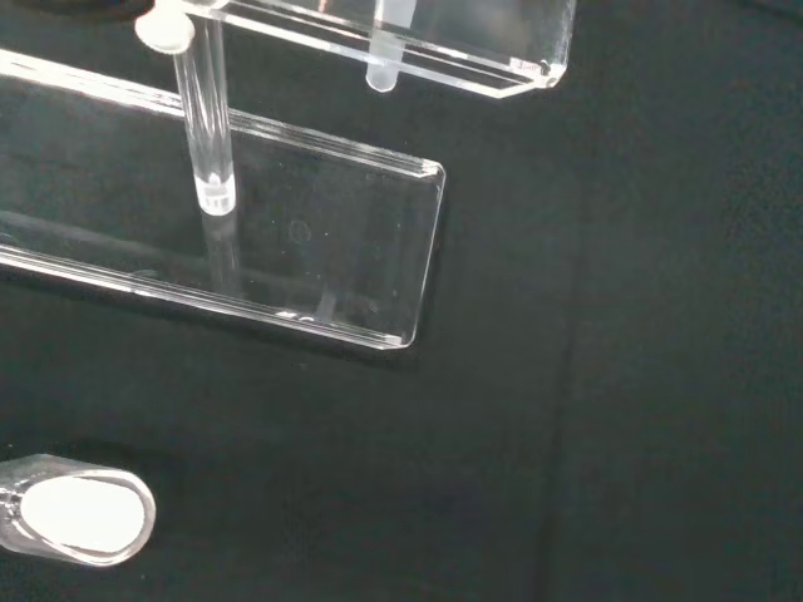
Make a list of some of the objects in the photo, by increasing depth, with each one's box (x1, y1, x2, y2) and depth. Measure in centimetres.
clear plastic test tube: [136, 0, 236, 216], 23.1 cm
clear vial with white cap: [0, 454, 156, 567], 28.0 cm
clear acrylic rack: [0, 0, 575, 350], 34.4 cm

